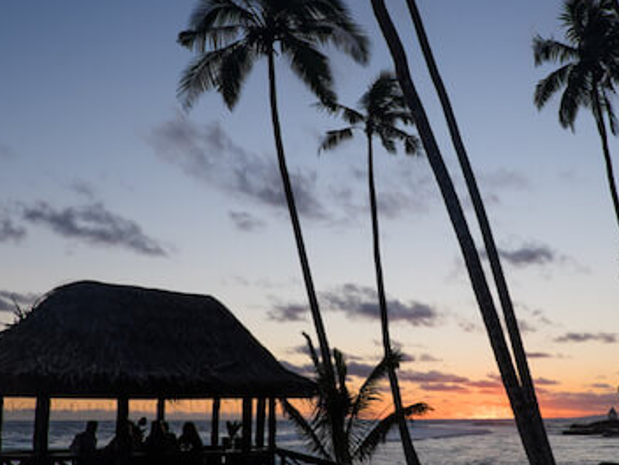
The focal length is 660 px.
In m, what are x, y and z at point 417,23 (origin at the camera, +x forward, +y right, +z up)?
(12.72, 2.07, 3.94)

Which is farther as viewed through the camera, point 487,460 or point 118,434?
point 487,460

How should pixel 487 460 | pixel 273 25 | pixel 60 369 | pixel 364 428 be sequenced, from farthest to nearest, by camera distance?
pixel 487 460 > pixel 273 25 > pixel 364 428 > pixel 60 369

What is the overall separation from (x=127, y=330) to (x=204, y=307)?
2.25m

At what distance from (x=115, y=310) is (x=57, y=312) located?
1036mm

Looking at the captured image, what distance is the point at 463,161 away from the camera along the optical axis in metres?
12.7

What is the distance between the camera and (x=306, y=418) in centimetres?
1740

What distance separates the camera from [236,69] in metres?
20.6

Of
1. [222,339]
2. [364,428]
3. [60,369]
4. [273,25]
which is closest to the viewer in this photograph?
[60,369]

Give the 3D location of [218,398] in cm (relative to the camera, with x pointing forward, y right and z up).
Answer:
(1494, -203, -376)

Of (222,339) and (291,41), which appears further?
(291,41)

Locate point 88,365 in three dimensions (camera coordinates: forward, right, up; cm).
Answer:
(1153, -375, -228)

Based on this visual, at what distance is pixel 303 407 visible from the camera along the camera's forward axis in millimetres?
16442

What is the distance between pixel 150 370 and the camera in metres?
11.8

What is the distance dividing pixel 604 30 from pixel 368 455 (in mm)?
15299

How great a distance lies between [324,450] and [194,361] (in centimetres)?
585

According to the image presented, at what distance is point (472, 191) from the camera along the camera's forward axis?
12.5 meters

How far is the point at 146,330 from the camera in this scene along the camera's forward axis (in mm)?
13014

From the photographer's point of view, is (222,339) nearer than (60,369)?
No

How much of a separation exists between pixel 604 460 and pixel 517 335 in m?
50.0

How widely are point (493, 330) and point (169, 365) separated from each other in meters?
5.83

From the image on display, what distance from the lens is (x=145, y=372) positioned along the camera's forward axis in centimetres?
1170

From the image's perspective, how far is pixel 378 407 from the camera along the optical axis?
16677 mm
